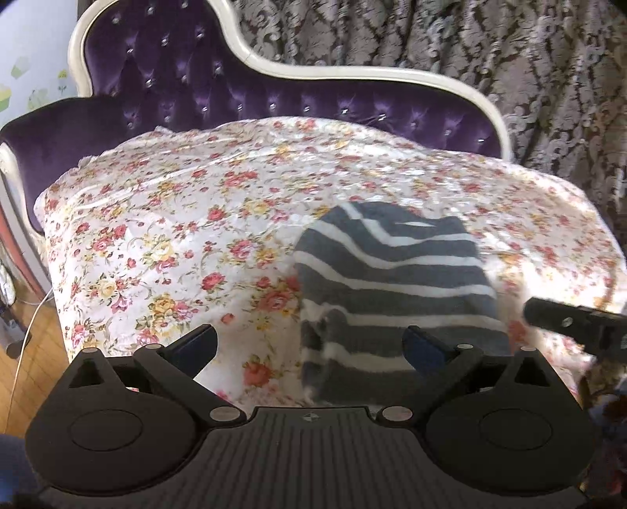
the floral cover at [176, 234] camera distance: 333 millimeters
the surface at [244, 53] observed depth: 647 millimeters
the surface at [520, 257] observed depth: 329 millimeters
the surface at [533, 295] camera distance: 317 millimeters
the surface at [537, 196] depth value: 527 millimeters
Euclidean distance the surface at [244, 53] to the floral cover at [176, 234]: 630 millimeters
